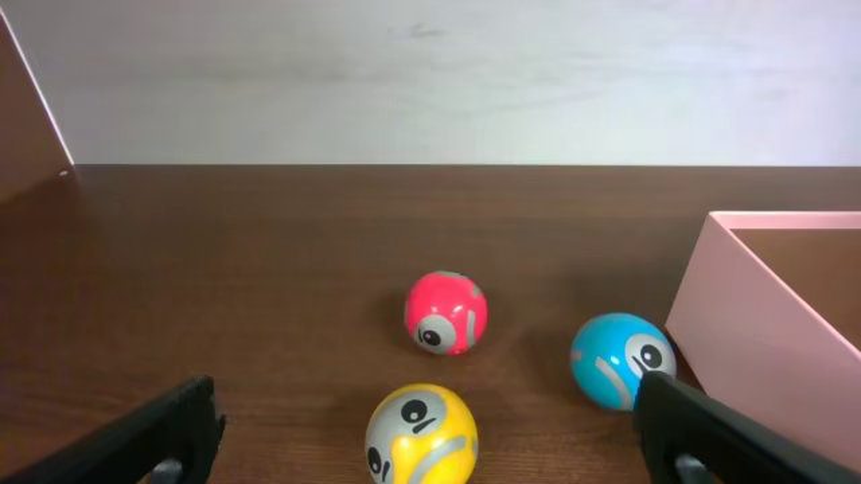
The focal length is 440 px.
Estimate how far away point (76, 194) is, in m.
0.55
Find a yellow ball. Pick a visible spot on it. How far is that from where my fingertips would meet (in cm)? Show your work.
Where the fingertips would meet: at (428, 397), depth ≈ 9.5 cm
Yellow ball: at (423, 432), depth ≈ 20.3 cm
Ahead = object depth - fingertip depth = 20.3 - 9.5 = 10.8 cm
Right of the fingertips ≈ -0.4 cm
Down from the fingertips ≈ 5.5 cm
Distance = sqrt(ahead^2 + right^2 + down^2) = sqrt(10.8^2 + (-0.4)^2 + 5.5^2) = 12.1 cm
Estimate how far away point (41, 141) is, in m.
0.59
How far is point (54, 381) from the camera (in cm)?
30.2
